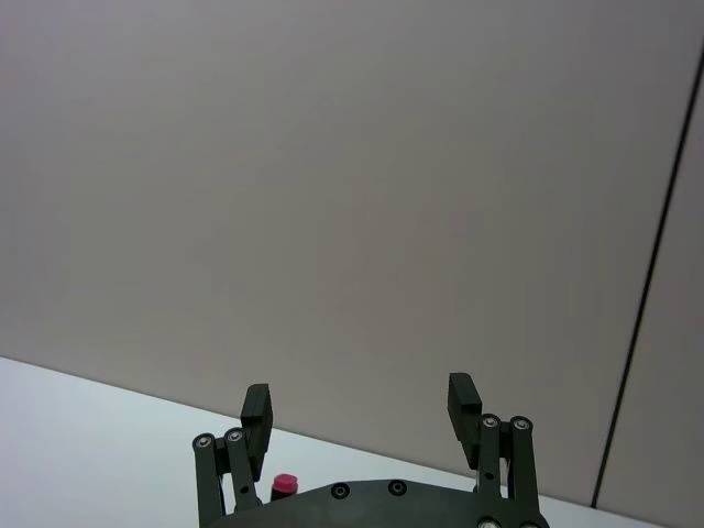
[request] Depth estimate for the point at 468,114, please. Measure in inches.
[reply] Approx. 13.4 inches
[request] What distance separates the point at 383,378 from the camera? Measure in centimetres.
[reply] Approx. 44.1 centimetres
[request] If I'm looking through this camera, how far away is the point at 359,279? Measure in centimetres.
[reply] Approx. 41.6 centimetres
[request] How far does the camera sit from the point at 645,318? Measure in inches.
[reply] Approx. 13.6 inches
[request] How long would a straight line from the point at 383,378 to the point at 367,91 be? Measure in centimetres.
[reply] Approx. 27.4 centimetres
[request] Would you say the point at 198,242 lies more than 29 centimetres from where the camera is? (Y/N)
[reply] Y
